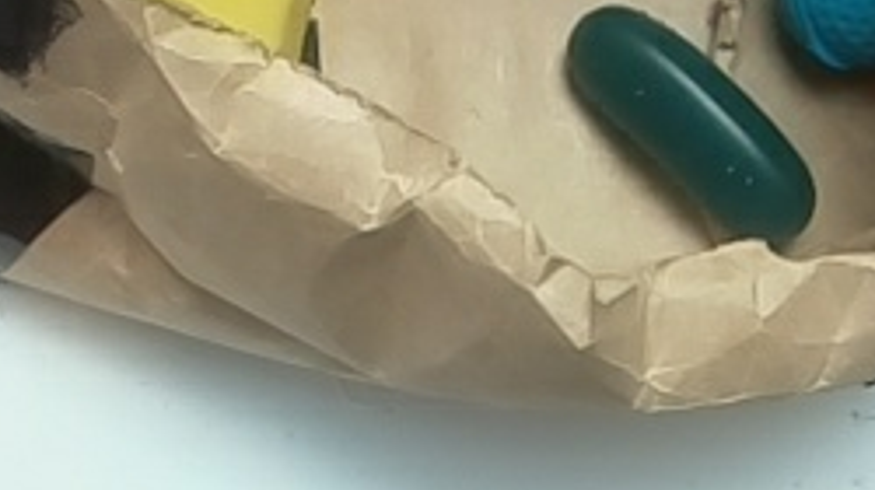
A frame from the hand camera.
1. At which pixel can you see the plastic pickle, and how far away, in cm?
(691, 124), 26.5 cm
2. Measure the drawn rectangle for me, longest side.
not in frame
